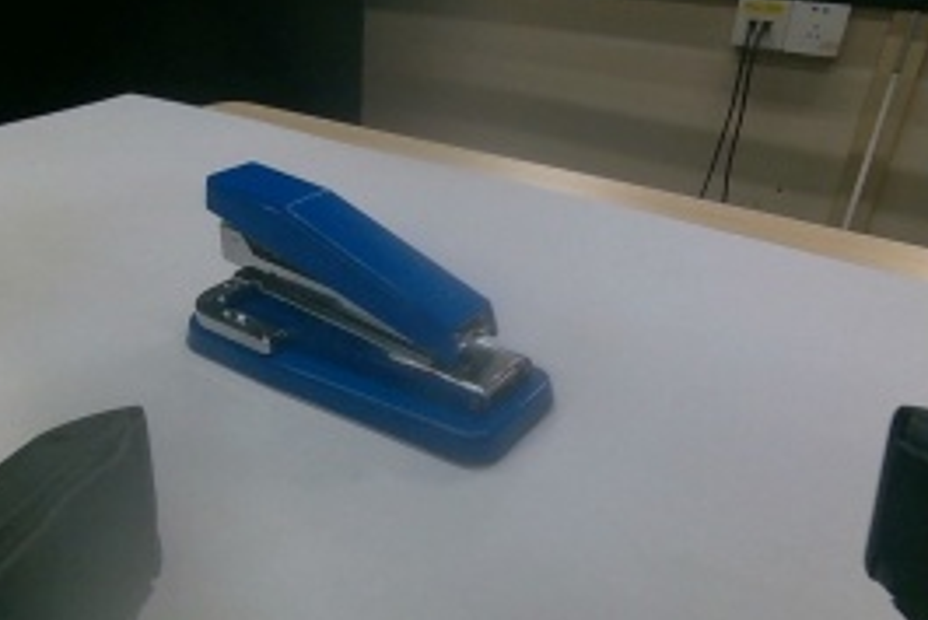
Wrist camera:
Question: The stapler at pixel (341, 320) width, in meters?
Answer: Roughly 0.059 meters

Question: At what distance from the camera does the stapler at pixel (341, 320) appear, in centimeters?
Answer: Roughly 25.4 centimeters

